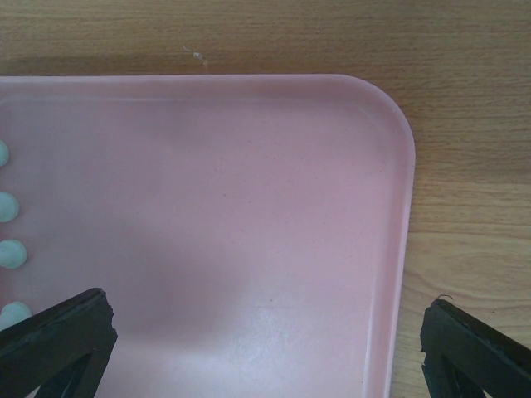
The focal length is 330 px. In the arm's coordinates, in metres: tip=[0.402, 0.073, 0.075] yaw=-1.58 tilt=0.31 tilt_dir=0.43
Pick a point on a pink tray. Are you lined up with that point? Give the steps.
Pink tray: pixel (233, 207)
Spot straight below the gripper: (288, 248)
Gap right in the picture ≈ -0.027 m
Gap up in the picture ≈ 0.019 m
Picture right, in the arm's axes = (cos(yaw), sin(yaw)) = (cos(-1.58), sin(-1.58)) = (-0.009, -1.000)
Picture up, in the arm's axes = (-sin(yaw), cos(yaw)) = (1.000, -0.009)
Move = gap right * picture right + gap up * picture up = -0.027 * (-0.009, -1.000) + 0.019 * (1.000, -0.009) = (0.019, 0.027) m
New position = tip + move = (0.402, 0.073) + (0.019, 0.027) = (0.421, 0.100) m
Distance to move = sqrt(0.019^2 + 0.027^2) = 0.033 m
Lined up (within 0.02 m)? 0.033 >= 0.02, so no
